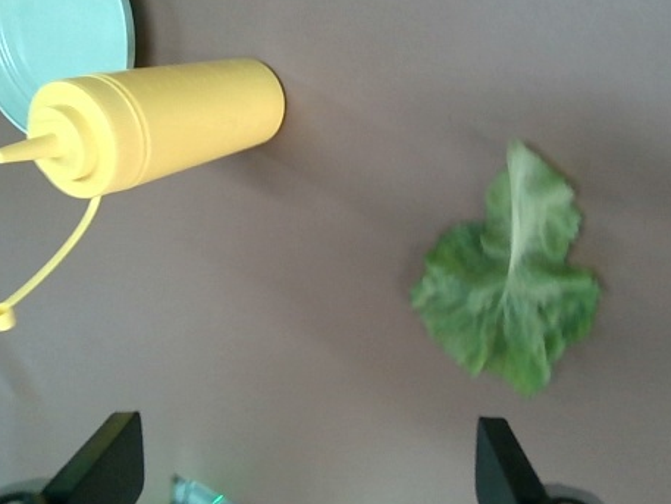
- What is the direct line distance between the surface at column 354, row 282 and the surface at column 469, row 272?
A: 5 cm
B: 10 cm
- B
- How far are the surface at column 554, row 479 and the surface at column 602, row 108 from each other?
A: 27 cm
B: 53 cm
C: 14 cm
- A
- From this vantage point, how far off is the surface at column 469, row 272?
A: 21 cm
B: 38 cm
- B
- What is the true 3D distance from the surface at column 33, row 253 to the surface at column 240, row 372?
A: 27 cm
B: 57 cm
- A
